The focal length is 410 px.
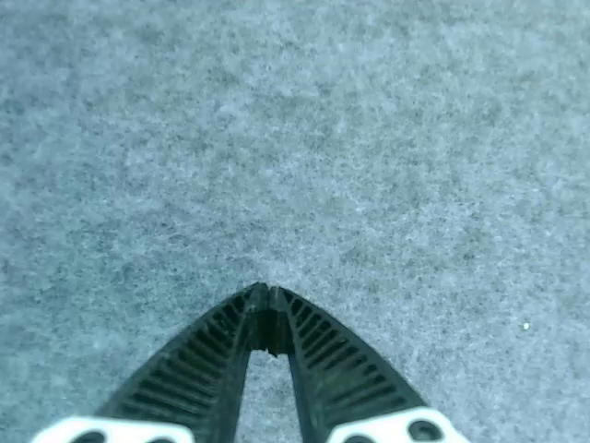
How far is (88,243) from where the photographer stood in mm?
141

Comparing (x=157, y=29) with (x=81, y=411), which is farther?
(x=157, y=29)

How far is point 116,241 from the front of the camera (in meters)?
0.142

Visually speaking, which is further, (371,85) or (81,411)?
(371,85)

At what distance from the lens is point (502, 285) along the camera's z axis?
0.151 m

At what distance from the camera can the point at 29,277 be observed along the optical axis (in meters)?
0.138

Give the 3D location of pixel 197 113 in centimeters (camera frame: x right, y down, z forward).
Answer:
(-3.9, -3.9, 15.1)

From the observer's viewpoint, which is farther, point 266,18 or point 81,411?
point 266,18

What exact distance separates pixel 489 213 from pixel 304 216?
6.9 cm

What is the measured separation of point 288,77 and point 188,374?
110mm

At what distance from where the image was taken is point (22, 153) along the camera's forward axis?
0.144 meters

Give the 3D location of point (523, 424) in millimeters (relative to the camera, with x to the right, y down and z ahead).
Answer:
(76, 71, 145)

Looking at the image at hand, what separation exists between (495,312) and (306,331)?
82 mm

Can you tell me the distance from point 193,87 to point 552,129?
13.8 centimetres

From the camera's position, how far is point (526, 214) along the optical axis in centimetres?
15.6

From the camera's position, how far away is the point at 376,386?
86 millimetres

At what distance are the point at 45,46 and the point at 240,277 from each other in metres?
0.109

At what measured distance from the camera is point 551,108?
0.163 m

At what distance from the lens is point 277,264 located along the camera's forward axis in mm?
145

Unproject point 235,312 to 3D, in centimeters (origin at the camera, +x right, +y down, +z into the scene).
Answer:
(-1.9, 2.4, 11.1)
